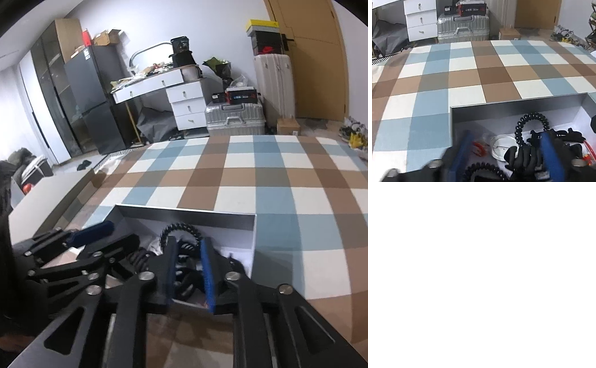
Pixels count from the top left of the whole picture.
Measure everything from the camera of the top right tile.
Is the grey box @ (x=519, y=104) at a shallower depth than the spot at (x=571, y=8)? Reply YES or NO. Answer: YES.
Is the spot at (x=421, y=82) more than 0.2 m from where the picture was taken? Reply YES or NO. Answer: YES.
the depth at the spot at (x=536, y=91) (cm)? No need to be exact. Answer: 28 cm.
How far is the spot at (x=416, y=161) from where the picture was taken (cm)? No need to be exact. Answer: 17 cm.
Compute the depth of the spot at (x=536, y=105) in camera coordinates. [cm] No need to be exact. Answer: 18 cm.
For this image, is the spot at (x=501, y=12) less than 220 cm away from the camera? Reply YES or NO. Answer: YES.
